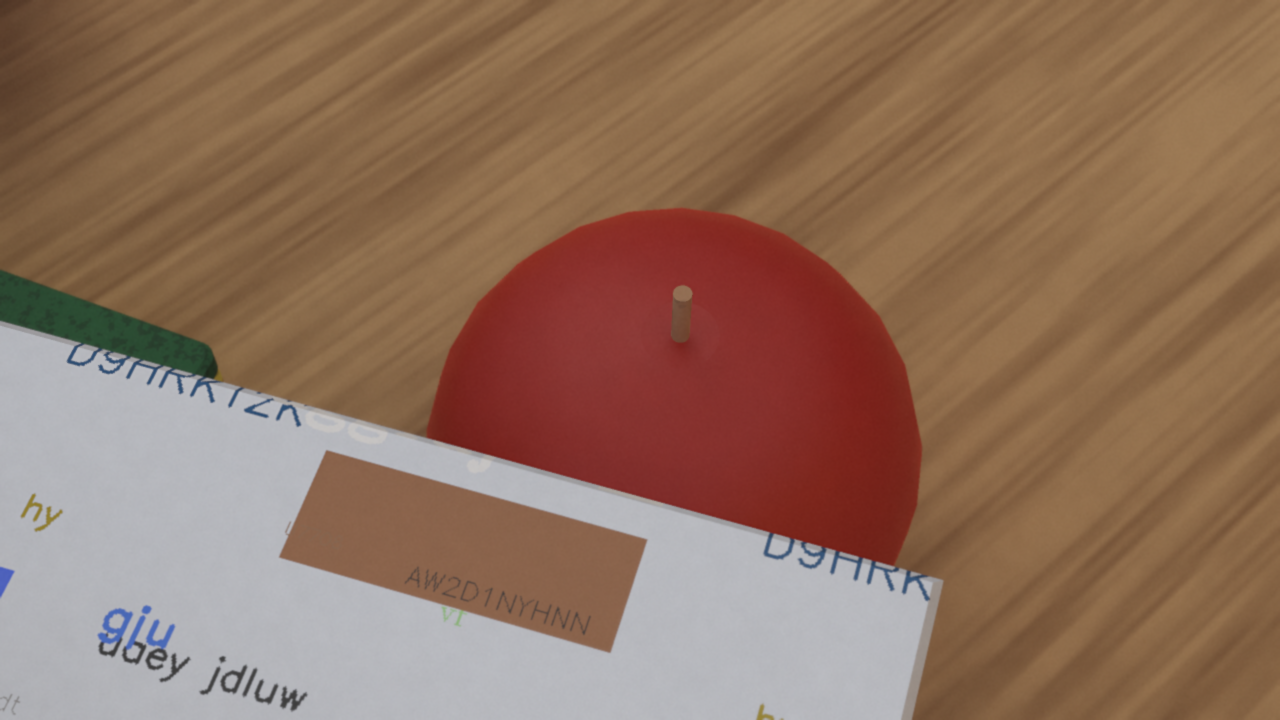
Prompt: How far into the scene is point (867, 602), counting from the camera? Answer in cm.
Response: 13.3 centimeters

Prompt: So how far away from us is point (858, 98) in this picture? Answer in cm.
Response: 34.6 centimeters

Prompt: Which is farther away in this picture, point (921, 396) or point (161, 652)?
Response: point (921, 396)

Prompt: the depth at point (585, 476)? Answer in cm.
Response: 23.3 centimeters

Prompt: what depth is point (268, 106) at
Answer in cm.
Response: 34.3 centimeters

